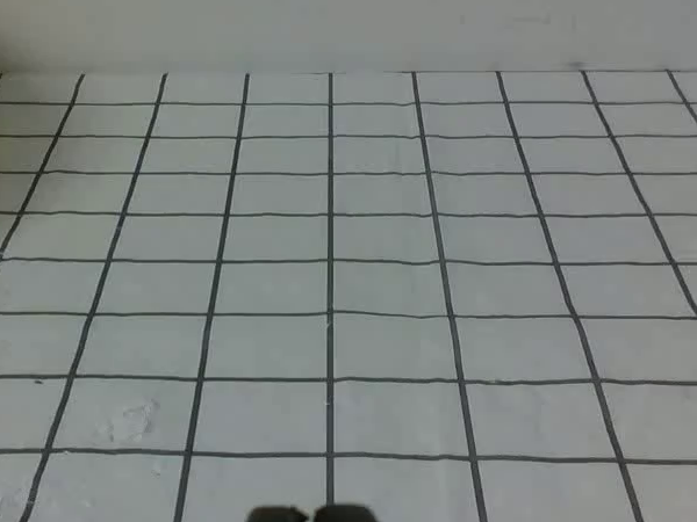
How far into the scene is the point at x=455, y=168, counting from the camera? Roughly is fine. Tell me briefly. Approximately 503 mm.
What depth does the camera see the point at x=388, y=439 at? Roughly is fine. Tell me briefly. The depth is 346 mm.
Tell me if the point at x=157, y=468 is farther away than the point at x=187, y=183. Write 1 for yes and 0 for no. 0
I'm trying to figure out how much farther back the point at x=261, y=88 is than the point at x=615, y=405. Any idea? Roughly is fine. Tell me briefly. By about 207 mm.
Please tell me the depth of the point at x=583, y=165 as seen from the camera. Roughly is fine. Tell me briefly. Somewhere near 509 mm.
